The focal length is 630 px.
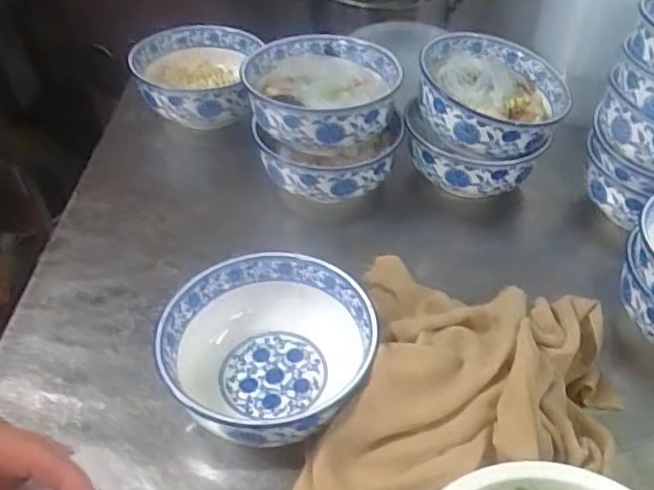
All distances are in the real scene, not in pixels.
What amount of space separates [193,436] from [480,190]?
0.396 metres

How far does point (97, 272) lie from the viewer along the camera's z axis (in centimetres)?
66.4

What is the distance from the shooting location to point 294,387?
0.543 meters

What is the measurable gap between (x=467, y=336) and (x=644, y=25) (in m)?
0.345

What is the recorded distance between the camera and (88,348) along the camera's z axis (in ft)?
1.948

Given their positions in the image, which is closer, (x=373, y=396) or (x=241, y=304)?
(x=373, y=396)

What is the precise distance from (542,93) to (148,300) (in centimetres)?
48.7

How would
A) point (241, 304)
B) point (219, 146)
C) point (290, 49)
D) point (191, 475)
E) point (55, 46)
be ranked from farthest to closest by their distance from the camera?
1. point (55, 46)
2. point (219, 146)
3. point (290, 49)
4. point (241, 304)
5. point (191, 475)

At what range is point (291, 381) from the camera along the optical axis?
0.546 metres

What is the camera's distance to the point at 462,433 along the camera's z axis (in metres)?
0.454

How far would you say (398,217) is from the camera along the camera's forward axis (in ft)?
2.412

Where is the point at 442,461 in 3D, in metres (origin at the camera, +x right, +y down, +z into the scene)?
(0.083, 0.157, 0.444)

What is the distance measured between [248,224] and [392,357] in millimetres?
287

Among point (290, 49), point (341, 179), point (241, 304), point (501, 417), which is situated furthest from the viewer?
point (290, 49)

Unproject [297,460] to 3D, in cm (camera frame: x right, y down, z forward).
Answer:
(-2.4, 17.4, 50.5)

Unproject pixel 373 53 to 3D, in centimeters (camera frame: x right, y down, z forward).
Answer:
(5.3, -21.6, 71.7)

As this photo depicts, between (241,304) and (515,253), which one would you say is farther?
(515,253)

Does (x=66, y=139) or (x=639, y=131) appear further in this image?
(x=66, y=139)

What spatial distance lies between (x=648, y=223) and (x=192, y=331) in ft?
1.419

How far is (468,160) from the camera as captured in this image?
0.673 m

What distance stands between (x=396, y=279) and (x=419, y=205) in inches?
6.14

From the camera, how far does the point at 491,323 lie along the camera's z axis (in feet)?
1.774

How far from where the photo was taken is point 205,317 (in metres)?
0.554
